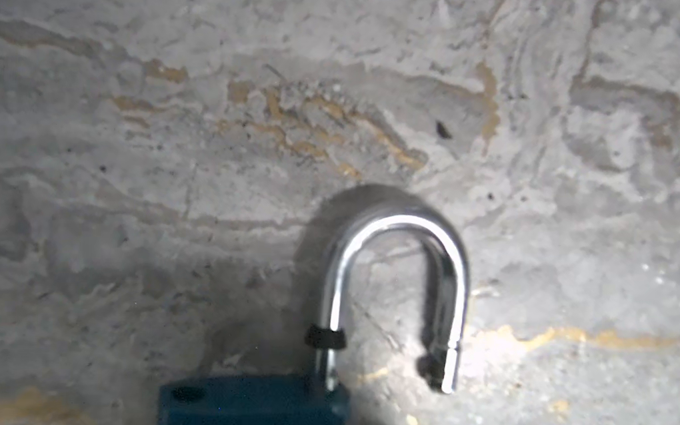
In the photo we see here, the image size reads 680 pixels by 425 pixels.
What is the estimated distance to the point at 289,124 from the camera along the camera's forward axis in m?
0.089

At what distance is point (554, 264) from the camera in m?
0.102

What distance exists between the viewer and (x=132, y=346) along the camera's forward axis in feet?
0.281

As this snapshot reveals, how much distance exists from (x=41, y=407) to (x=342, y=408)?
0.203 ft

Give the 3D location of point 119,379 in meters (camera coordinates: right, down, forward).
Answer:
(-0.046, 0.032, 0.086)

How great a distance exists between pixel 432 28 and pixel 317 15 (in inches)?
0.89

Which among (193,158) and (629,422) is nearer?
(193,158)

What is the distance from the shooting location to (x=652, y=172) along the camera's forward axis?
0.343 feet

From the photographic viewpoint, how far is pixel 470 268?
0.321 feet

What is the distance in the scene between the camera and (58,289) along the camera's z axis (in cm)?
8.2

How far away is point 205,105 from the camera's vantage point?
3.38 inches

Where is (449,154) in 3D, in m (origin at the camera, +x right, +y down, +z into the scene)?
(0.021, -0.011, 0.096)

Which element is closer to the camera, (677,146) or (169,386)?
(169,386)

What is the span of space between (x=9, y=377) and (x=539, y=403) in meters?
0.114

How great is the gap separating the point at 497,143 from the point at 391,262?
3.1cm

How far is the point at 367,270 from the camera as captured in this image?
94mm

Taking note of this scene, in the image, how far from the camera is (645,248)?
0.106 m

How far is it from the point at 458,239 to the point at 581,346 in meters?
0.037

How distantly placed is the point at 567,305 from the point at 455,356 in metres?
0.027

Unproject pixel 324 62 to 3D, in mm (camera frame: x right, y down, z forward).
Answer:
(-4, -27, 90)
